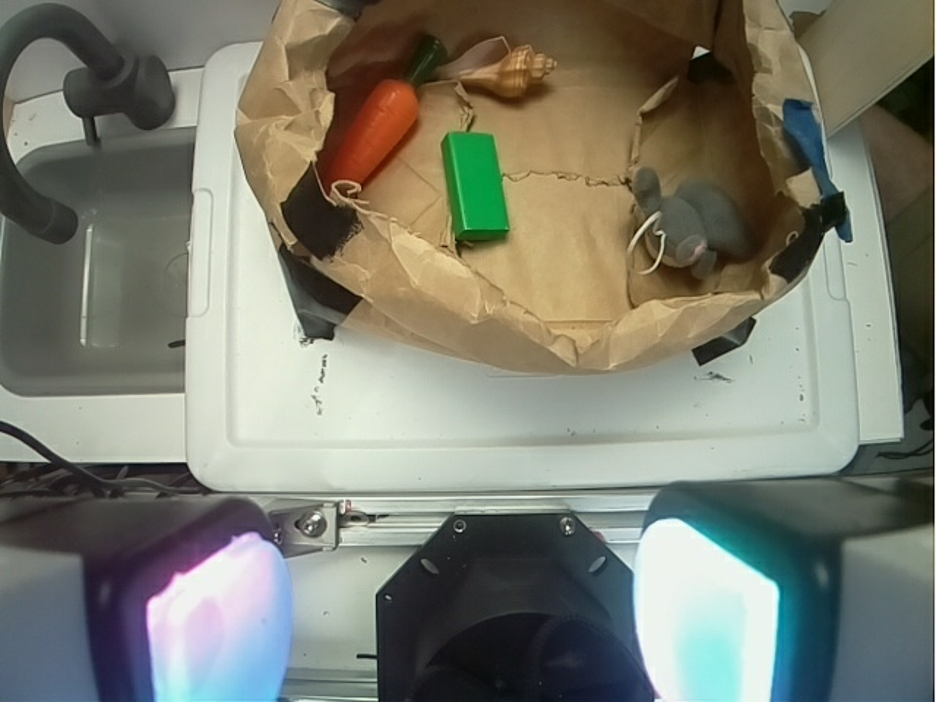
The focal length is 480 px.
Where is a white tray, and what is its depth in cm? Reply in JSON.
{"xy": [356, 413], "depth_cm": 29.5}
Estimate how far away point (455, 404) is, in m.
0.294
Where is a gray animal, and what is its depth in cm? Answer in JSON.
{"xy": [704, 225], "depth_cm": 23.8}
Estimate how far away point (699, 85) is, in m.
0.278
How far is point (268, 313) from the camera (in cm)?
30.4
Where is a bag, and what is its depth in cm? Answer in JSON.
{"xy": [553, 299], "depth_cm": 28.6}
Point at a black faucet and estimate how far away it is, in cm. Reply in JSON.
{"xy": [127, 84], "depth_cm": 29.2}
